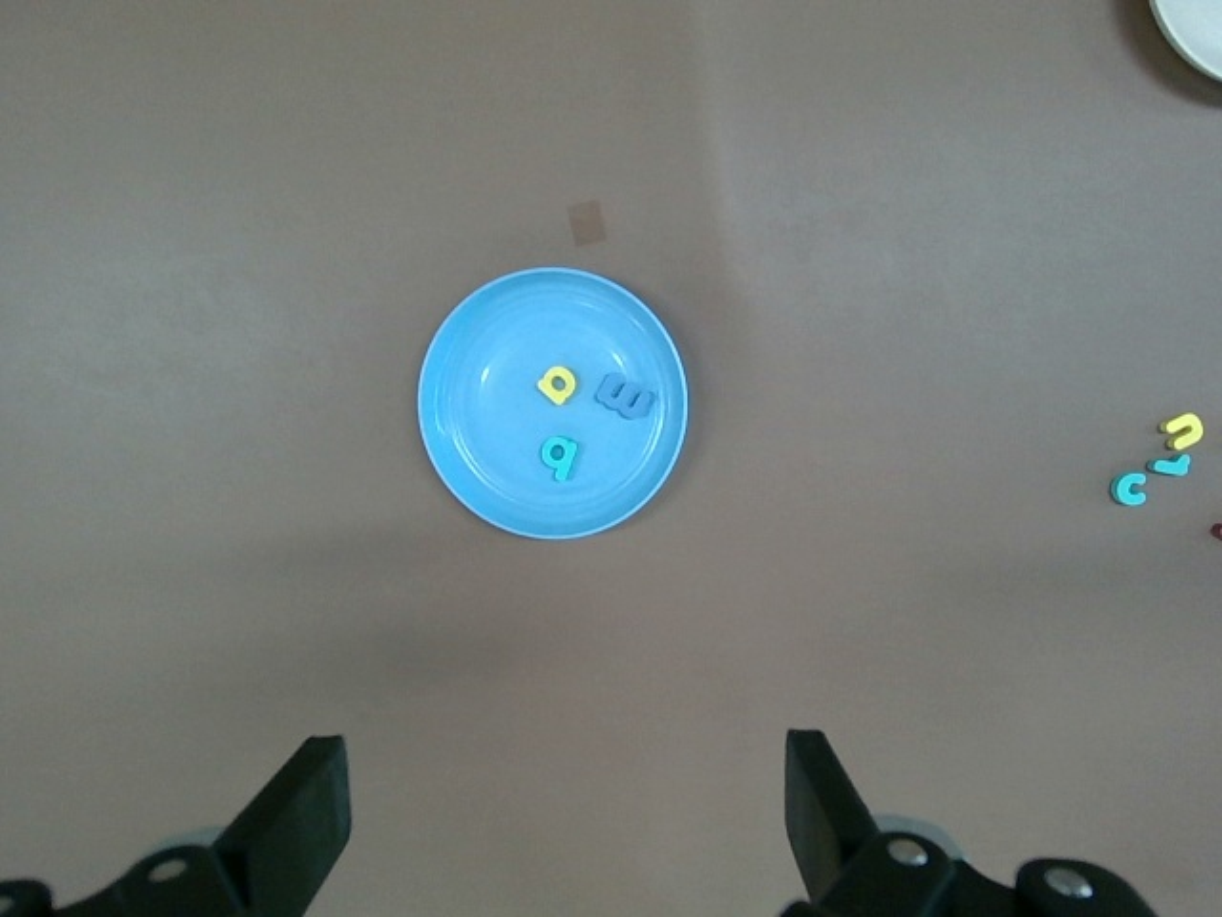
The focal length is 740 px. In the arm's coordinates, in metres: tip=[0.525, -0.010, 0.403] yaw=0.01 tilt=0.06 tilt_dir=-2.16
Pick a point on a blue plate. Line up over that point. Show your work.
Blue plate: at (548, 453)
Spot straight below the gripper: (622, 475)
Gap right in the picture ≈ -0.055 m
Gap up in the picture ≈ 0.018 m
Picture right, in the arm's axes = (cos(yaw), sin(yaw)) = (cos(0.01), sin(0.01)) = (1.000, 0.010)
Picture up, in the arm's axes = (-sin(yaw), cos(yaw)) = (-0.010, 1.000)
Move = gap right * picture right + gap up * picture up = -0.055 * (1.000, 0.010) + 0.018 * (-0.010, 1.000) = (-0.055, 0.017) m
New position = tip + move = (0.525, -0.010) + (-0.055, 0.017) = (0.470, 0.007) m
Distance to move = sqrt((-0.055)^2 + 0.017^2) = 0.058 m
Already lined up (within 0.02 m)? 0.058 >= 0.02, so no
